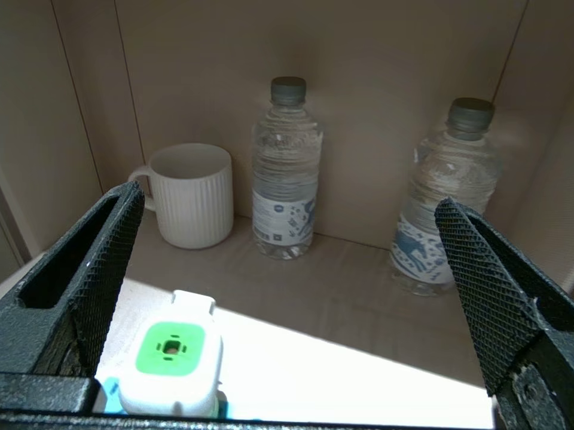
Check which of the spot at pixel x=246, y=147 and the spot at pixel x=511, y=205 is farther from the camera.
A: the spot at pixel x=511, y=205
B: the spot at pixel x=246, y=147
B
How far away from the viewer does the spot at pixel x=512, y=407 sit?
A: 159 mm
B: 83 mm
B
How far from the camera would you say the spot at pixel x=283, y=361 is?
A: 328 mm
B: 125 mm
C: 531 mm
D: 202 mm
A
